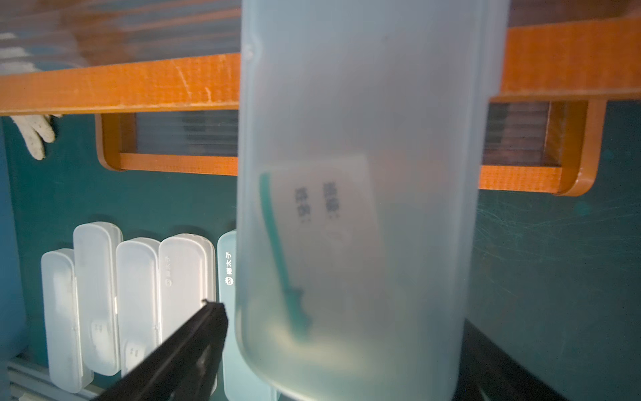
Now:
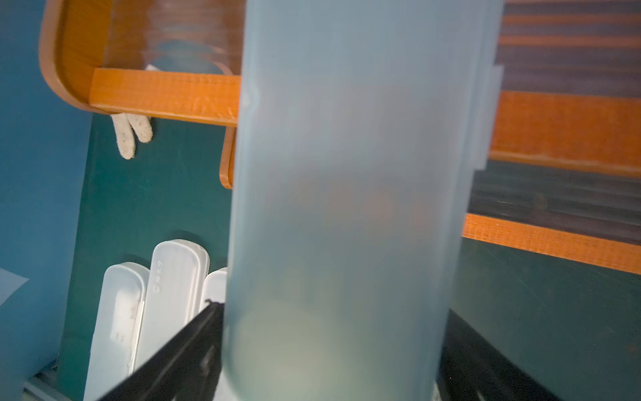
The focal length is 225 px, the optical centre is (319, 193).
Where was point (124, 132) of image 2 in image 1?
[30, 136]
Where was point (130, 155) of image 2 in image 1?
[41, 156]
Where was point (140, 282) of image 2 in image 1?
[69, 262]
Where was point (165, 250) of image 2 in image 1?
[81, 232]
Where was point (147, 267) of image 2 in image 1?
[72, 248]
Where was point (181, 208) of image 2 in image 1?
[91, 195]
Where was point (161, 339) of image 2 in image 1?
[94, 304]
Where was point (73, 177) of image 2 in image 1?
[1, 183]
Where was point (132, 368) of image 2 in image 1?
[79, 331]
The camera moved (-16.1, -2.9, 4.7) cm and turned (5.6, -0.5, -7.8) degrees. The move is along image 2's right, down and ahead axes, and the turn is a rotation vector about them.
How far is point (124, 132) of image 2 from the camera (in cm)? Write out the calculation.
Match in image 1: (30, 136)
Lens distortion: small
Without the rotation = (30, 136) rotated by (-5.6, 0.5, 7.8) degrees = (51, 123)
Parallax in x = 51 − 124 = -73 px
Pixels from centre = 51 − 319 = -268 px
Depth = (focal length × move right − pixels from centre × move ahead) ÷ parallax = (225 × (-16.1) − (-268) × 4.7) ÷ (-73) = (-3622.5 − (-1259.6)) ÷ (-73) = -2362.9 ÷ (-73) = 32.4 cm
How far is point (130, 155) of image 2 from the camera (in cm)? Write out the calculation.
Match in image 1: (41, 156)
Lens distortion: small
Without the rotation = (41, 156) rotated by (-5.6, 0.5, 7.8) degrees = (57, 143)
Parallax in x = 57 − 130 = -73 px
Pixels from centre = 57 − 319 = -262 px
Depth = (focal length × move right − pixels from centre × move ahead) ÷ parallax = (225 × (-16.1) − (-262) × 4.7) ÷ (-73) = (-3622.5 − (-1231.4)) ÷ (-73) = -2391.1 ÷ (-73) = 32.8 cm
